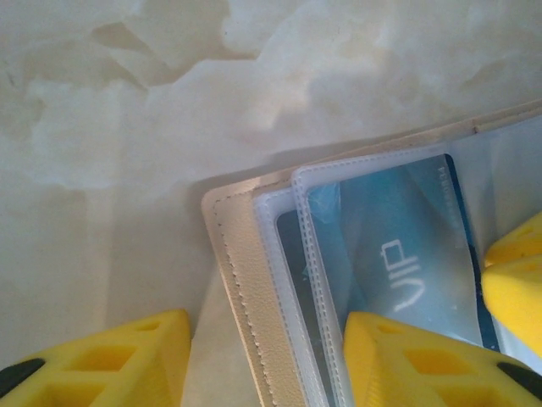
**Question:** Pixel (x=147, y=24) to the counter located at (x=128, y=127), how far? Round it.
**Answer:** 3 cm

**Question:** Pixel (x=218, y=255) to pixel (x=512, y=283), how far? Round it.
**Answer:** 8 cm

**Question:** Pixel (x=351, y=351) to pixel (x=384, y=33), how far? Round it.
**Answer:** 10 cm

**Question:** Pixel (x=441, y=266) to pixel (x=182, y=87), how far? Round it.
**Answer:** 10 cm

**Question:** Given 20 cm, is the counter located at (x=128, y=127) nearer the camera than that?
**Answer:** Yes

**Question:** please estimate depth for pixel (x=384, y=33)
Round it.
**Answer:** 11 cm

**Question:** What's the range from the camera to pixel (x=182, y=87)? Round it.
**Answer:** 10 cm

